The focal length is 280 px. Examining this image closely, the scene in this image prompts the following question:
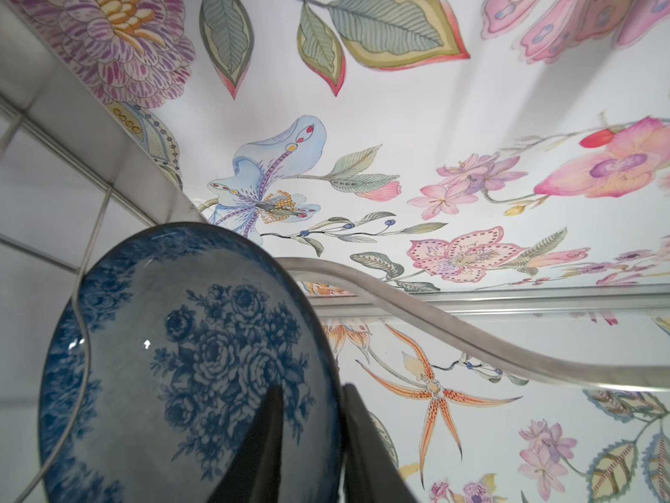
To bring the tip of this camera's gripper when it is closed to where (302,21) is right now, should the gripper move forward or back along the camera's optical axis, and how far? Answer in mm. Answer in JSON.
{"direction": "forward", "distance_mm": 47}

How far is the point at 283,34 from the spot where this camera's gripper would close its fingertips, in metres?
0.168

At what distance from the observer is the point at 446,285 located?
50.6 cm

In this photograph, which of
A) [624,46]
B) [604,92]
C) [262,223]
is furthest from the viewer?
[262,223]

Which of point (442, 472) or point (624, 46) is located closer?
point (624, 46)

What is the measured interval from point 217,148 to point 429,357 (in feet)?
1.545

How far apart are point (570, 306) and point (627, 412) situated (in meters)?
0.149

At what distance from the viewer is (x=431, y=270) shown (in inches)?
17.83

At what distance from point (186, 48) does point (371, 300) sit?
172mm

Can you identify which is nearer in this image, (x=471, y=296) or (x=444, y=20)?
(x=444, y=20)

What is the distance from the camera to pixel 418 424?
0.482 meters

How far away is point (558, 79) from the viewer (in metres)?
0.186

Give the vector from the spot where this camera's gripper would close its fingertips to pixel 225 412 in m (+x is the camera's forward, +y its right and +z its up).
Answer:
(0.009, -0.032, -0.011)

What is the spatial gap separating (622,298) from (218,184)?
64.6cm

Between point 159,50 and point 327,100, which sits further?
point 327,100

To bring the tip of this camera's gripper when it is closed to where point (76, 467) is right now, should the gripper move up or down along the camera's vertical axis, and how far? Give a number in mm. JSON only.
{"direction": "down", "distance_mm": 25}

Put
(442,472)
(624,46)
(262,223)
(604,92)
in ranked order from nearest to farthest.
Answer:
(624,46) < (604,92) < (262,223) < (442,472)

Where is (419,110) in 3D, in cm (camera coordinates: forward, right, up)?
(20.1, 5.8, 9.4)

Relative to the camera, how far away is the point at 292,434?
94 mm

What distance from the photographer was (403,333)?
53.7 cm

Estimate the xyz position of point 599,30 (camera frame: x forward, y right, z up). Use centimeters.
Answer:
(16.2, 14.3, 11.3)

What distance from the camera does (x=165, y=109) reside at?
177mm

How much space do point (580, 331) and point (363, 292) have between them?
53.7 centimetres

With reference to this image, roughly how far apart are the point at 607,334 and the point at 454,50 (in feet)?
1.855

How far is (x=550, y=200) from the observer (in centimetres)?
30.2

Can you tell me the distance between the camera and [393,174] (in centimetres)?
26.0

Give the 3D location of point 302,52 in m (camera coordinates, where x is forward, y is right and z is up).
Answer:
(0.158, -0.019, 0.109)
